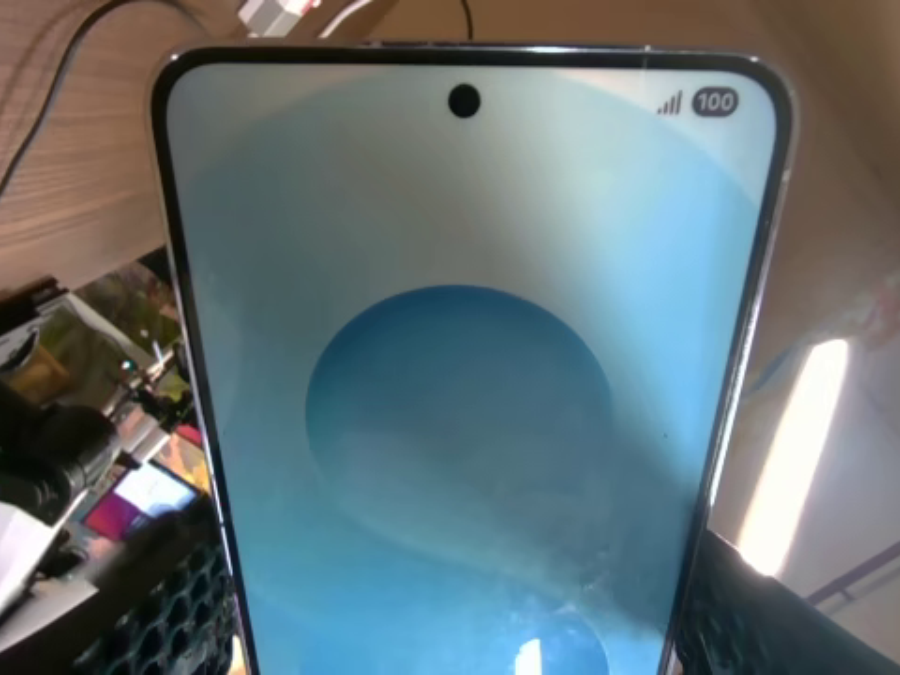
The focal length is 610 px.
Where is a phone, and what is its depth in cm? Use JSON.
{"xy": [469, 216], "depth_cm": 7.3}
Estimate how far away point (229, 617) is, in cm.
9.0
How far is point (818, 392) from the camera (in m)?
2.200
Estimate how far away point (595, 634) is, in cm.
9.6
